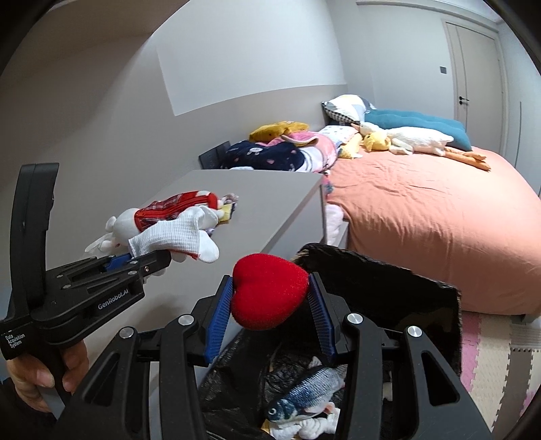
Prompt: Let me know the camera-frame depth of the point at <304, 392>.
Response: Roughly 0.28 m.

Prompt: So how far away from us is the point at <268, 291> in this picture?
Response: Roughly 0.11 m.

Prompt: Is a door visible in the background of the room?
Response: Yes, at the upper right.

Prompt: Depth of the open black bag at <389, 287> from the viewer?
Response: Roughly 0.31 m.

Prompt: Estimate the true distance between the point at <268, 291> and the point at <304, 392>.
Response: Roughly 0.32 m.

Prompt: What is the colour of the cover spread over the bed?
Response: The cover is a peach-orange colour.

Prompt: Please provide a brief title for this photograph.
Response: Robotic grippers in a bedroom

